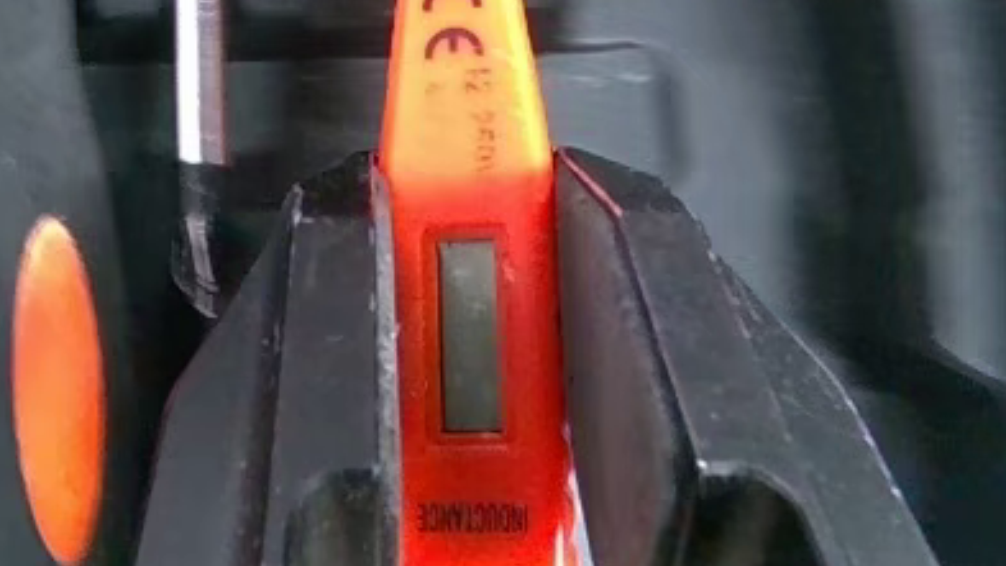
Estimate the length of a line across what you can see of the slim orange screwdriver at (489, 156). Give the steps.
True size ≈ 1.5 cm
Edge pixels: (379, 160), (551, 155)
Size in the image = sqrt((551 - 379)^2 + (160 - 155)^2) = 172 px
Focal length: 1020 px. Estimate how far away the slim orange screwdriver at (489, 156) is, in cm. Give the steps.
Depth = focal length * true size / size in the image = 1020 * 1.5 / 172 = 8.9 cm
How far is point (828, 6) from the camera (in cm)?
13.0
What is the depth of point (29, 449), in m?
0.088
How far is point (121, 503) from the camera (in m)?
0.092
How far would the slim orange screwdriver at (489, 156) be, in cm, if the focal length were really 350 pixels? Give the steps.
Depth = focal length * true size / size in the image = 350 * 1.5 / 172 = 3.1 cm
